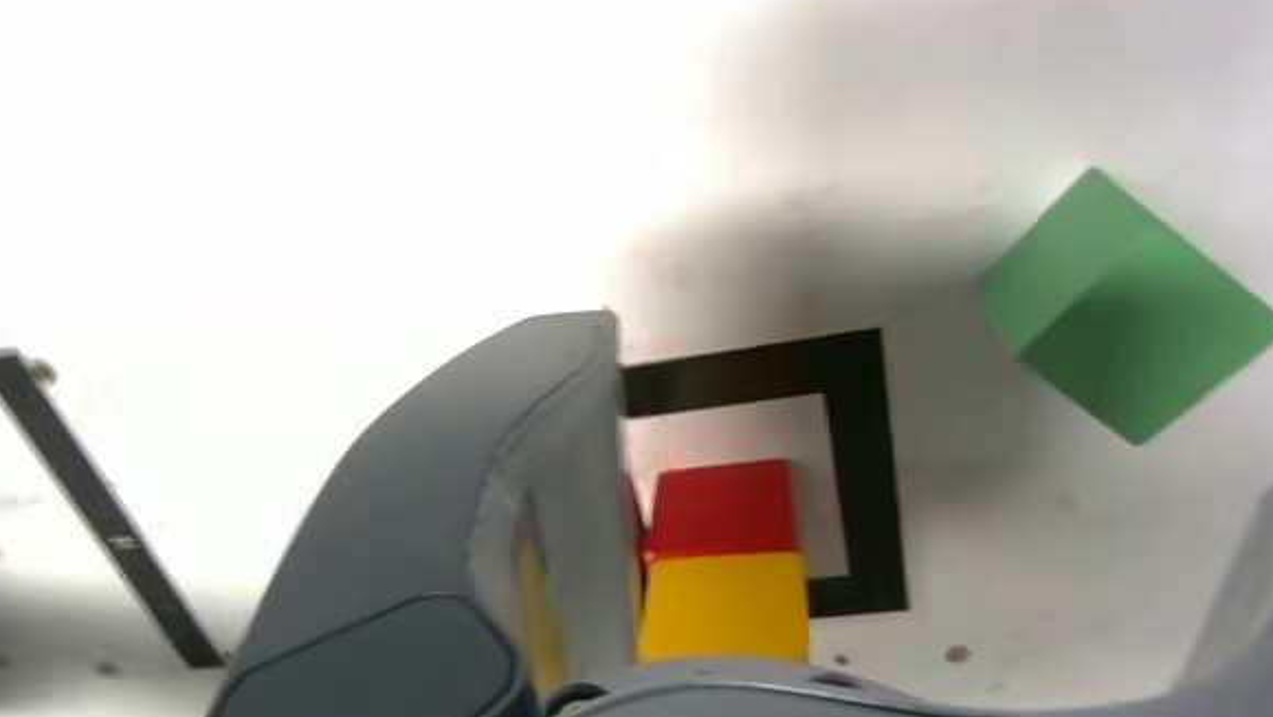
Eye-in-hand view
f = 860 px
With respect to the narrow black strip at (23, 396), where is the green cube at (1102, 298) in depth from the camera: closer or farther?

closer

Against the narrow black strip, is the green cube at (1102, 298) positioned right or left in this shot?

right

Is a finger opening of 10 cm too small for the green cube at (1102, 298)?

No

